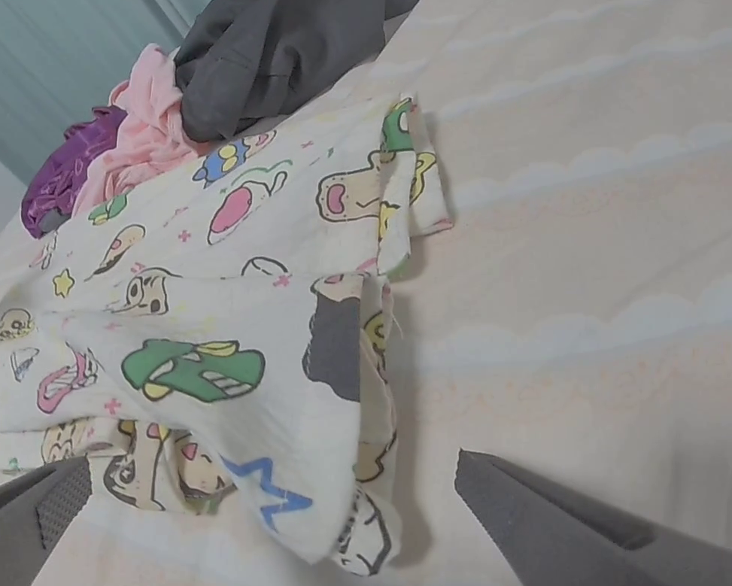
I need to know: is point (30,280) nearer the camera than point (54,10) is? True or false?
True.
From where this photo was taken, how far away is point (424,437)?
12.1 cm.
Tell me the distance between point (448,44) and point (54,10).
191.7 cm.
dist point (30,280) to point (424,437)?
29.5 cm.
